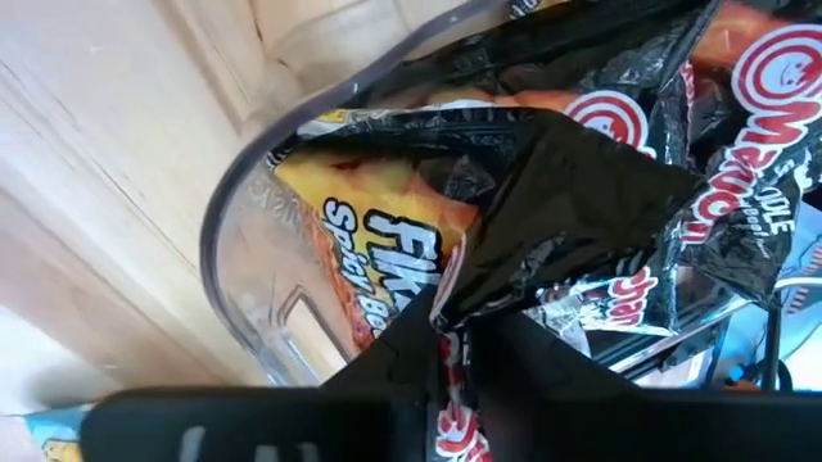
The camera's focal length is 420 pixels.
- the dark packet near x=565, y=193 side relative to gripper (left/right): right
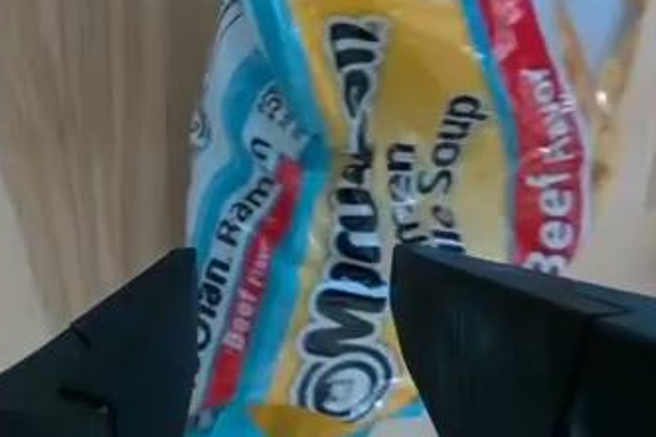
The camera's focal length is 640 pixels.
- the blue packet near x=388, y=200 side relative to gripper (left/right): right
